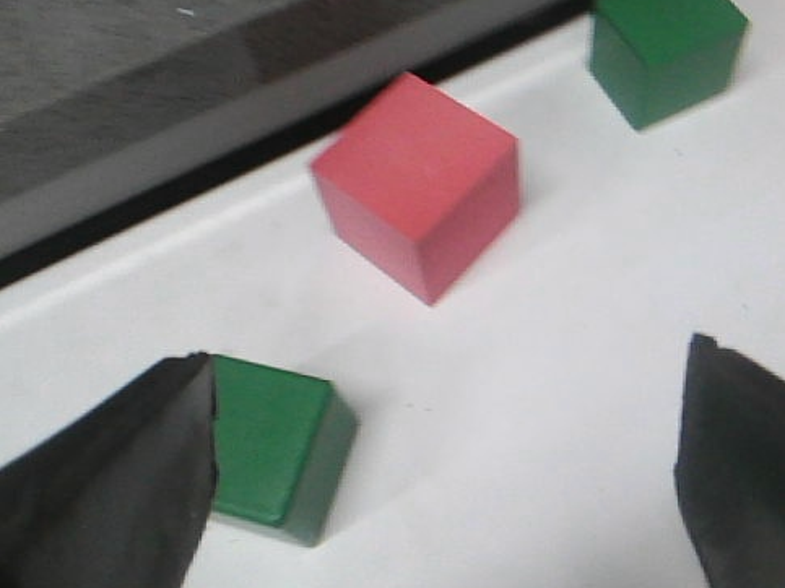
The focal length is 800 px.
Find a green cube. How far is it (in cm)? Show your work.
Pixel: (278, 445)
Edge pixels: (254, 526), (290, 373)
Apparent size = √((290 - 254)² + (526 - 373)²) = 157 px
Physical size ≈ 5.0 cm
Depth = focal length · physical size / apparent size = 800 · 5.0 / 157 = 25.5 cm
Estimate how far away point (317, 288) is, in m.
0.350
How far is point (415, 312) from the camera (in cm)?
33.9
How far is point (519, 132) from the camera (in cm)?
38.1
